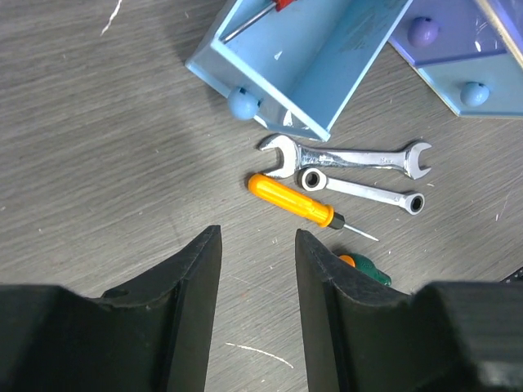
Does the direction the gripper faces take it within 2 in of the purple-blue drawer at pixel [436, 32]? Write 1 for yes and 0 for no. 0
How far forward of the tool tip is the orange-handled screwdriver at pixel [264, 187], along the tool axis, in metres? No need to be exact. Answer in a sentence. The remaining forward travel before the fingers are even with the orange-handled screwdriver at pixel [264, 187] is 0.07 m.
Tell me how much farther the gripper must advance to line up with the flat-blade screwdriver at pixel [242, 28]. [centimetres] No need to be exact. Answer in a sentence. The flat-blade screwdriver at pixel [242, 28] lies ahead of the gripper tips, along the gripper axis, by 13 cm.
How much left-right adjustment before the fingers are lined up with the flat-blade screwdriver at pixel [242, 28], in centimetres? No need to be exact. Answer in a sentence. I need to move sideways to line up with the flat-blade screwdriver at pixel [242, 28], and the move is 1 cm left.
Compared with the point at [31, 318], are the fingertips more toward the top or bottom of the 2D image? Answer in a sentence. The fingertips are closer to the top edge than the point at [31, 318].
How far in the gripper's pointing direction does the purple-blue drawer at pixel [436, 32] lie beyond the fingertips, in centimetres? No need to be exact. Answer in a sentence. The gripper's remaining advance to be level with the purple-blue drawer at pixel [436, 32] is 14 cm.
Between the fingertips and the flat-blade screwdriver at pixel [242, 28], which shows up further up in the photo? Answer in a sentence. In the photo, the flat-blade screwdriver at pixel [242, 28] appears further up.
